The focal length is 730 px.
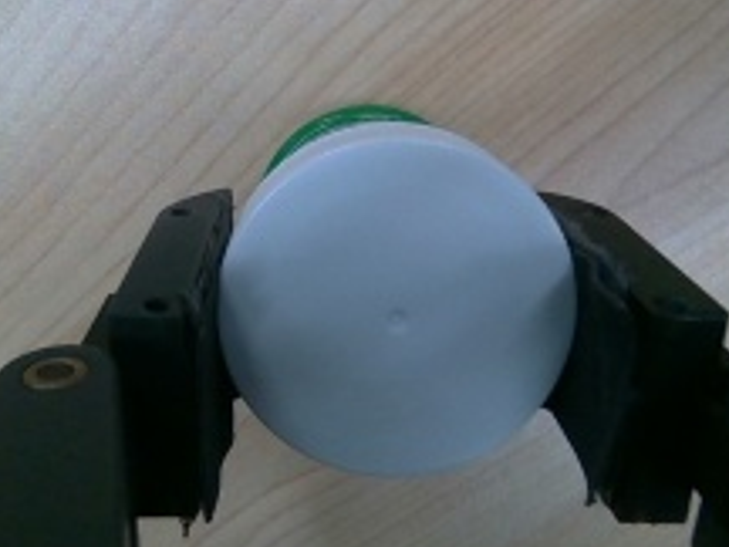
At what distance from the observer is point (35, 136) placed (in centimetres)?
12.5

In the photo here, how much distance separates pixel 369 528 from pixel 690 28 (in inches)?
4.37

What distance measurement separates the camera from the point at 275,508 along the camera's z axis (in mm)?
149

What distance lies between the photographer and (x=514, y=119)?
130mm

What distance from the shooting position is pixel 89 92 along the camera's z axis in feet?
0.404

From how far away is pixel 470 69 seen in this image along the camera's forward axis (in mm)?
127

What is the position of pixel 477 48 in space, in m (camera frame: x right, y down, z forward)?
(0.019, -0.039, 0.126)

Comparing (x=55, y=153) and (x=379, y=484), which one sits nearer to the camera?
(x=55, y=153)

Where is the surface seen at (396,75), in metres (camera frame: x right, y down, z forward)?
(0.005, -0.034, 0.126)

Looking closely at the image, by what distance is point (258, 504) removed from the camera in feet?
0.486

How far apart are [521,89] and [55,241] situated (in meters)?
0.088

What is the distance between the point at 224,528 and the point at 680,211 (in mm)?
107

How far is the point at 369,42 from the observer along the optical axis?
12.4 cm

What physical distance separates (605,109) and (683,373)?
0.067 meters

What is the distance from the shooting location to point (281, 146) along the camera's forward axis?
12.7cm

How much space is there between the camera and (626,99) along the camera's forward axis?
13.0 centimetres

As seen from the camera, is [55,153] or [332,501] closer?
[55,153]

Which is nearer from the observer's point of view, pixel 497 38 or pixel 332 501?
pixel 497 38

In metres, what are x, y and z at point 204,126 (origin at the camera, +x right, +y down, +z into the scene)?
(-0.028, -0.026, 0.126)
